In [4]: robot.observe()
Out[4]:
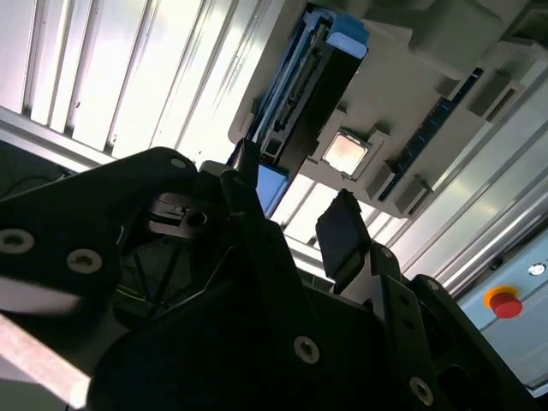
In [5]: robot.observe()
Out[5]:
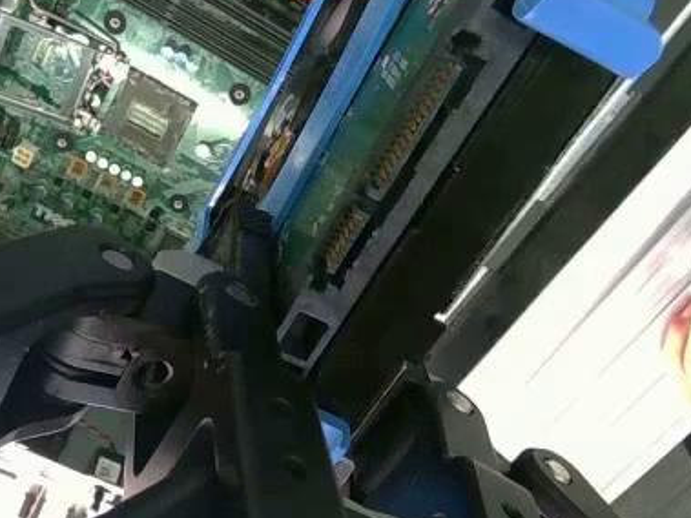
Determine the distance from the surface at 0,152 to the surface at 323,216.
Roughly 34.3 centimeters.
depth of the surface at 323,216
I'd say 12.5 centimeters.
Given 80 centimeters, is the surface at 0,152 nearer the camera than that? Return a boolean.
true
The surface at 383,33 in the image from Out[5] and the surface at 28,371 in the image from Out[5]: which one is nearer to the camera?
Closer: the surface at 28,371 in the image from Out[5]
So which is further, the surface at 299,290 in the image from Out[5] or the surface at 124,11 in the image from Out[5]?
My answer is the surface at 124,11 in the image from Out[5].
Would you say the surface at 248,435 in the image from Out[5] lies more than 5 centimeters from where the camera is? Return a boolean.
true
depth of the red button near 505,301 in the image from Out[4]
I'd estimate 36.7 centimeters.
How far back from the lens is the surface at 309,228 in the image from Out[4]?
38.6 centimeters or so.
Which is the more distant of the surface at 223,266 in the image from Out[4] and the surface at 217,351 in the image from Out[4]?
The surface at 223,266 in the image from Out[4] is deeper.
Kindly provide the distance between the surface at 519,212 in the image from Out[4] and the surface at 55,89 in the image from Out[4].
Looks like 48.9 centimeters.
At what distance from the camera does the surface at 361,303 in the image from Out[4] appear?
It's about 10.2 centimeters away.
